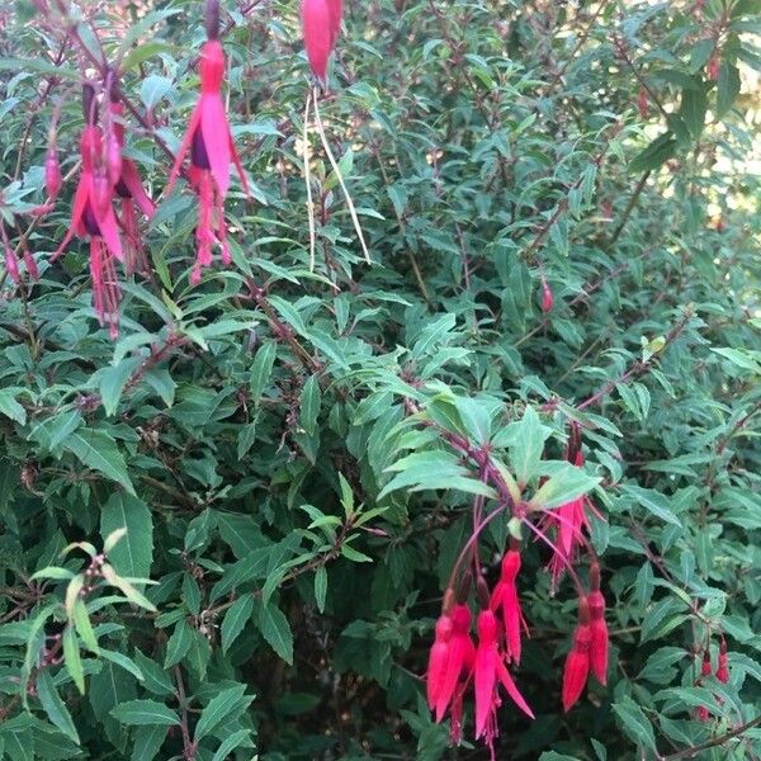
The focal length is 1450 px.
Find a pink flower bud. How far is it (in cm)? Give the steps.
Position in the image: (577, 658)
Edge pixels: (567, 712), (585, 599)
Size in pixels = √((585 - 567)² + (712 - 599)²) = 114 px
Actual size ≈ 3.0 cm
Depth = focal length · actual size / size in pixels = 1450 · 3.0 / 114 = 38.2 cm
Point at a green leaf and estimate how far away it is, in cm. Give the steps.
Position in the image: (135, 537)
Edge pixels: (121, 494), (138, 577)
Size in pixels = √((138 - 121)² + (577 - 494)²) = 85 px
Actual size ≈ 2.6 cm
Depth = focal length · actual size / size in pixels = 1450 · 2.6 / 85 = 44.4 cm
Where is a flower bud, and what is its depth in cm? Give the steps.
Position in the image: (52, 174)
Edge pixels: (51, 146), (53, 199)
Size in pixels = √((53 - 51)² + (199 - 146)²) = 53 px
Actual size ≈ 1.4 cm
Depth = focal length · actual size / size in pixels = 1450 · 1.4 / 53 = 38.3 cm
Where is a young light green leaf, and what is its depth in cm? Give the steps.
Position in the image: (145, 713)
Edge pixels: (110, 710), (178, 717)
Size in pixels = √((178 - 110)² + (717 - 710)²) = 68 px
Actual size ≈ 2.1 cm
Depth = focal length · actual size / size in pixels = 1450 · 2.1 / 68 = 44.8 cm
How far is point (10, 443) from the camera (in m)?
0.444
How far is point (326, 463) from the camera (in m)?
0.512
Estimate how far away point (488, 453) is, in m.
0.380
